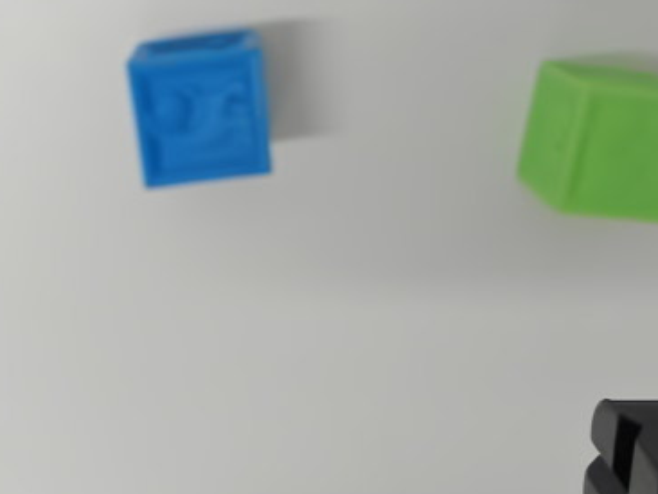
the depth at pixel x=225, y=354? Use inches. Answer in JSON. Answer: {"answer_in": 17.9}
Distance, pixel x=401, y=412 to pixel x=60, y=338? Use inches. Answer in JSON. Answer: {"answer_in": 6.9}
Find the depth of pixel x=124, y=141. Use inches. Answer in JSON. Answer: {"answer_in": 16.2}
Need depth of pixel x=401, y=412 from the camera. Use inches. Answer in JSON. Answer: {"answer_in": 18.7}
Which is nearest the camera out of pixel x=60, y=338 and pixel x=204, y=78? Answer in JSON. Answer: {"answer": "pixel x=204, y=78"}
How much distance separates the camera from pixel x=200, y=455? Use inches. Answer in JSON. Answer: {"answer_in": 18.6}
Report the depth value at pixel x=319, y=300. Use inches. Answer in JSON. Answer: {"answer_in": 17.7}
